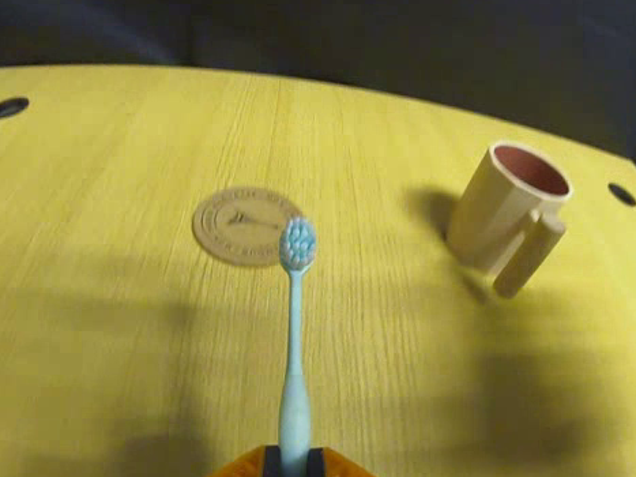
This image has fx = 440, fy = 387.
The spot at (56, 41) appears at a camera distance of 17 in.
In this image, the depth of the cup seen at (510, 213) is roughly 12 in.
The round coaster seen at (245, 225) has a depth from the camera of 14 in.
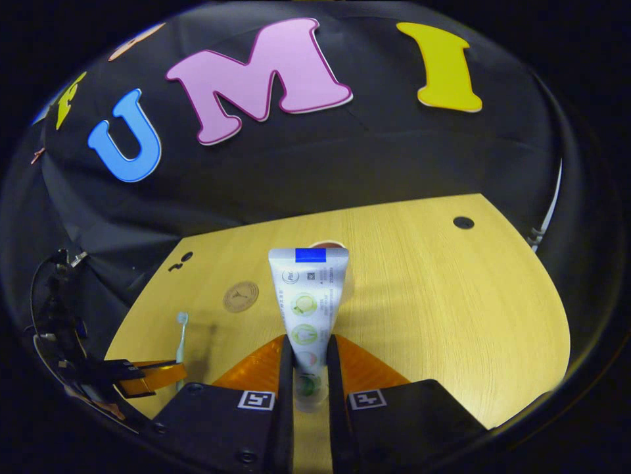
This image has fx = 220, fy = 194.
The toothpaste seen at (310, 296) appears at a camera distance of 4 in.
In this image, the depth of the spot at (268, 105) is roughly 14 in.
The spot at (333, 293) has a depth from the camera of 4 in.
